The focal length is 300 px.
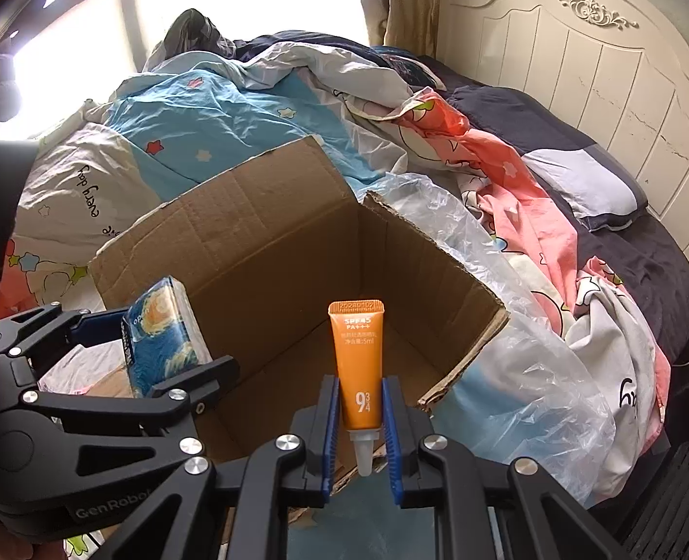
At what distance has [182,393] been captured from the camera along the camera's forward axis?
94 mm

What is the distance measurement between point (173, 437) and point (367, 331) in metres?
0.09

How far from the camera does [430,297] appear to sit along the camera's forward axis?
0.876ft

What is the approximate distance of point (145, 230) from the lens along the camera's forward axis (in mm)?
205

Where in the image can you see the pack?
[161,337]

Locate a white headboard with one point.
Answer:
(626, 74)

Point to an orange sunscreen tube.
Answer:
[358,361]

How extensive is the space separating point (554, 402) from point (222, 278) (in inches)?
12.52

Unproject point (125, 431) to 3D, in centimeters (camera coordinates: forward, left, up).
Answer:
(7.5, 7.9, -5.1)

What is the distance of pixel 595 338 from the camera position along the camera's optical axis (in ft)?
0.75

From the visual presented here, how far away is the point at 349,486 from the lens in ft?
0.81

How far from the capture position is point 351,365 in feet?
0.39

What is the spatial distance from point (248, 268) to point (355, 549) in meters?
0.27

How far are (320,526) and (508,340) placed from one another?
0.883 ft

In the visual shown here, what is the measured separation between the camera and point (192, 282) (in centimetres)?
21.1

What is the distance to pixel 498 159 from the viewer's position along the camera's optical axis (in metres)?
0.48

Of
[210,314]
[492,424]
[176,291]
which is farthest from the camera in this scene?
[492,424]

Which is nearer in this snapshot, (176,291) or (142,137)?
(176,291)

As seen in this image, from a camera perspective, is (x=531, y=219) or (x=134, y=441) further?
(x=531, y=219)

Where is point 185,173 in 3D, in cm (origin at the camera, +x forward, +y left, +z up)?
(44.7, 27.8, 19.1)
